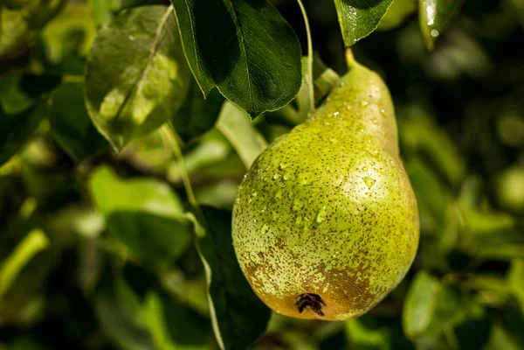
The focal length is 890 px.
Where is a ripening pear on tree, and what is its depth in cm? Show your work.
Location: (329, 208)
Edges: (298, 316), (368, 69)
Size in the image = √((368 − 298)² + (316 − 69)²) = 257 px
Physical size ≈ 9.5 cm
Distance = focal length × physical size ÷ size in the image = 890 × 9.5 ÷ 257 = 32.9 cm
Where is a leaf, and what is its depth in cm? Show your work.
Location: (136, 74)
Edges: (117, 148), (154, 6)
Size in the image = √((154 − 117)² + (148 − 6)²) = 147 px
Physical size ≈ 6.2 cm
Distance = focal length × physical size ÷ size in the image = 890 × 6.2 ÷ 147 = 37.5 cm
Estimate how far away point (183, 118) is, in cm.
40.6
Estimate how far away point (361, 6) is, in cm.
32.7
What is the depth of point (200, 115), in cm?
40.4
